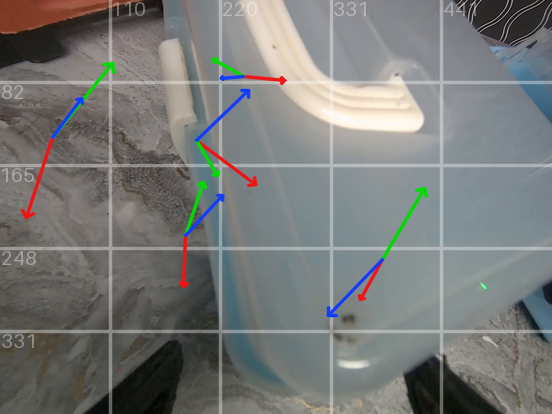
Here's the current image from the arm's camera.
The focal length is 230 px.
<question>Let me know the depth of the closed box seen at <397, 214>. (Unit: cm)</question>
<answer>It's 8.5 centimetres away.</answer>
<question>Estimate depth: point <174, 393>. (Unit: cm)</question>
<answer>Estimated at 8.8 centimetres.</answer>
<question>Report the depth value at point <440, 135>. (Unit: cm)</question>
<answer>I'd say 9.6 centimetres.</answer>
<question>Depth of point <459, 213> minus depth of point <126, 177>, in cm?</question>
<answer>My estimate is -7.1 centimetres.</answer>
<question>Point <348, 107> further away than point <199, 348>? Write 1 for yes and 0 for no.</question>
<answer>0</answer>
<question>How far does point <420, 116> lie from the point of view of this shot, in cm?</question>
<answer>Maybe 9.3 centimetres.</answer>
